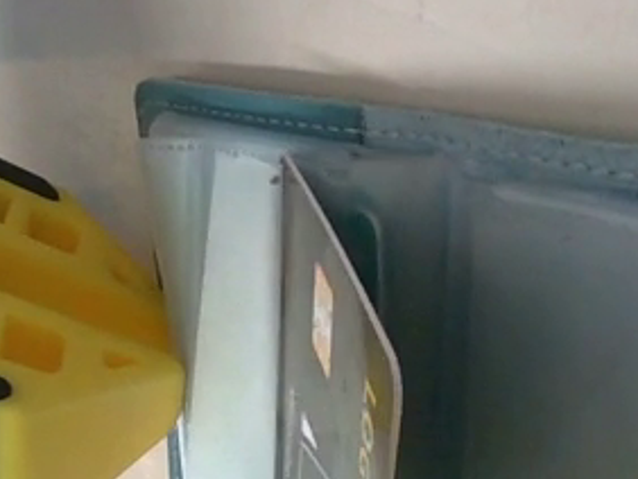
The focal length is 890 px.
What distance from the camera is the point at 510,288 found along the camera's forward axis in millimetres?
103

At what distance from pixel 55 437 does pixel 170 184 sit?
4.1 cm

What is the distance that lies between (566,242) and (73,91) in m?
0.123

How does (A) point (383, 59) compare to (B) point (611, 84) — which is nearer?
(B) point (611, 84)

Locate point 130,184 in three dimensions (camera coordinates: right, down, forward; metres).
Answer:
(-0.037, -0.010, 0.176)

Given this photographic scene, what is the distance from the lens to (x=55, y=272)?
15.4 centimetres

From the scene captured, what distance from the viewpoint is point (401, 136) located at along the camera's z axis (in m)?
0.114

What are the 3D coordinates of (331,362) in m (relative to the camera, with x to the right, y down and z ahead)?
(0.002, 0.015, 0.105)

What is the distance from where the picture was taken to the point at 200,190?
5.19 inches

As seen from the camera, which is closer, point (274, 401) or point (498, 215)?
point (498, 215)

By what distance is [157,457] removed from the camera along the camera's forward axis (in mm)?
193

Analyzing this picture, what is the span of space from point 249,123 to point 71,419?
5.1 centimetres

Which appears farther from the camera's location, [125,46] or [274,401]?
[125,46]

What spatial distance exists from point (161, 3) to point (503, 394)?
91mm

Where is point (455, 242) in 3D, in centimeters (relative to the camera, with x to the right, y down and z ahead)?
(1.7, 0.1, 10.7)

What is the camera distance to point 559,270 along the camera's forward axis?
9.7 cm

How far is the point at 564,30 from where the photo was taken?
9.6 cm

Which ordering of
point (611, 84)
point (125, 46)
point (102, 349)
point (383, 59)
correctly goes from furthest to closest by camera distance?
point (125, 46) > point (102, 349) > point (383, 59) > point (611, 84)

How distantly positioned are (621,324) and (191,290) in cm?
7.0

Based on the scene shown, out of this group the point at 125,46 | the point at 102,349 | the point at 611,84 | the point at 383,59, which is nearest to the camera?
the point at 611,84

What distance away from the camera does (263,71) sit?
137 millimetres

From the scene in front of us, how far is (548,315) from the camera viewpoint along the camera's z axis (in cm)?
9.9
